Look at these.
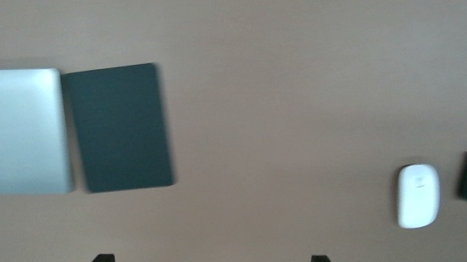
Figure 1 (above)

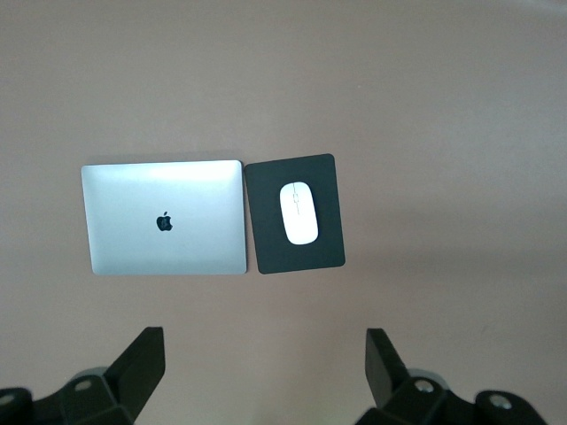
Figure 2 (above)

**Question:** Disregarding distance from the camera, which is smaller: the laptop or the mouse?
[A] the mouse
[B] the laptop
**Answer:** A

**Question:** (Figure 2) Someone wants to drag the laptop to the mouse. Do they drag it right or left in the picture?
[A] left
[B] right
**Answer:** B

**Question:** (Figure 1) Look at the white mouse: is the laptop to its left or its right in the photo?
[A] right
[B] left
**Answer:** B

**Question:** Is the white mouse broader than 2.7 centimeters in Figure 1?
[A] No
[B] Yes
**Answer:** B

